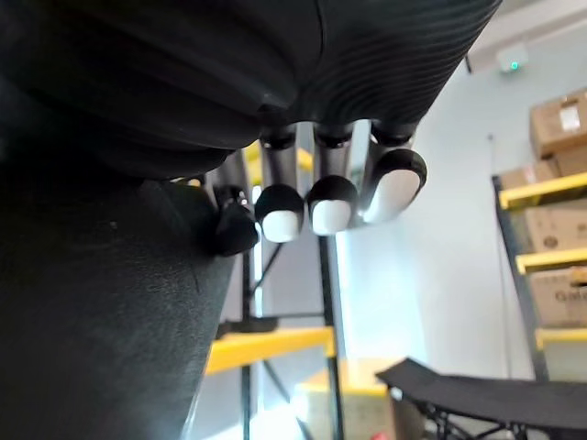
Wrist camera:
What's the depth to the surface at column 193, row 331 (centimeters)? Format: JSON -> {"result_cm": 9.7}
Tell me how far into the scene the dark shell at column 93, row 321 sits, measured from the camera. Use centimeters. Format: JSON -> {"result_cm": 6.9}
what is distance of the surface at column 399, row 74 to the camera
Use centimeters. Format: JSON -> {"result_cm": 6.7}
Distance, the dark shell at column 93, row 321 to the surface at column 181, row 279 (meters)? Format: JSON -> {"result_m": 0.027}
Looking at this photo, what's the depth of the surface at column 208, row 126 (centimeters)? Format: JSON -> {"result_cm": 6.1}
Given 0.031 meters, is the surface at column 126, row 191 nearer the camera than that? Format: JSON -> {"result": false}
